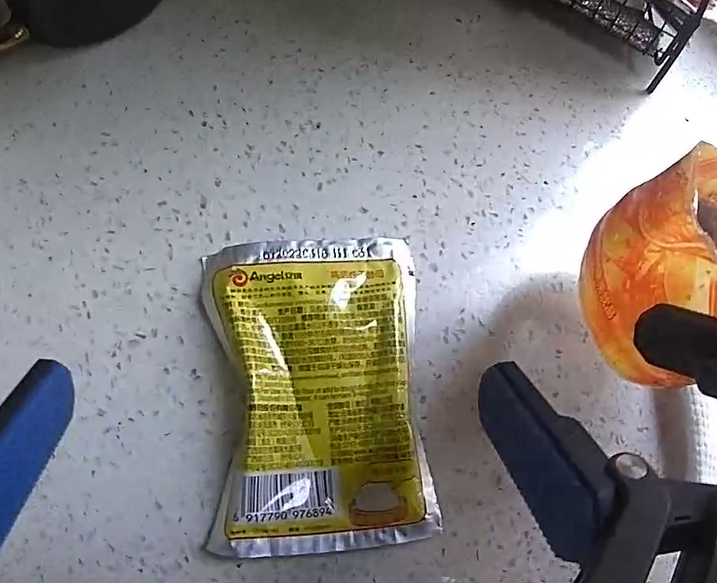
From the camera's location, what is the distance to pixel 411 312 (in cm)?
16.0

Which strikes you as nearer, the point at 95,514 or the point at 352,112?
the point at 95,514

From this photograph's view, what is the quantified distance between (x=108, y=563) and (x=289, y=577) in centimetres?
5.5

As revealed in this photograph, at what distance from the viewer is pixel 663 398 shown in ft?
0.559

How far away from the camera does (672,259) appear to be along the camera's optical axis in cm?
10.9

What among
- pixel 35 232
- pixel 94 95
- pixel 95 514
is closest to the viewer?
pixel 95 514

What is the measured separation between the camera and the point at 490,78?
206mm

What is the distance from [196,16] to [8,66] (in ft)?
0.319

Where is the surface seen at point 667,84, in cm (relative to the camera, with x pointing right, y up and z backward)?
(20.7, 12.0, -23.8)

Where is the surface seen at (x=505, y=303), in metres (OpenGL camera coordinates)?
(0.055, -0.006, -0.171)

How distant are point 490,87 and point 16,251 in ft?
0.704

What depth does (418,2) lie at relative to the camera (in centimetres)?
21.4

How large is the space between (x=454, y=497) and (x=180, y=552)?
87 millimetres

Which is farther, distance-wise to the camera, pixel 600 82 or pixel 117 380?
pixel 600 82

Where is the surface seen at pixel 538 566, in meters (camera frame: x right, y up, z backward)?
(0.066, -0.097, -0.138)

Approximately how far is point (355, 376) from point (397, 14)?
174 mm

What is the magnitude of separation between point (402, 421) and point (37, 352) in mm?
120

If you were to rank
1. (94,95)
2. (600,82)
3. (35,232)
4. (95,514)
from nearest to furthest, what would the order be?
(95,514) → (35,232) → (94,95) → (600,82)

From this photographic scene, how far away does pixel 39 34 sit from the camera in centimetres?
15.9

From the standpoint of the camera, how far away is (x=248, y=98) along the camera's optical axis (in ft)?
0.575

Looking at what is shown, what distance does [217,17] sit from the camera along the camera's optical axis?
188 millimetres

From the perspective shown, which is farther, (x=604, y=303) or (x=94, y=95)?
(x=94, y=95)

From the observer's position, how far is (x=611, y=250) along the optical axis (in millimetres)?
128
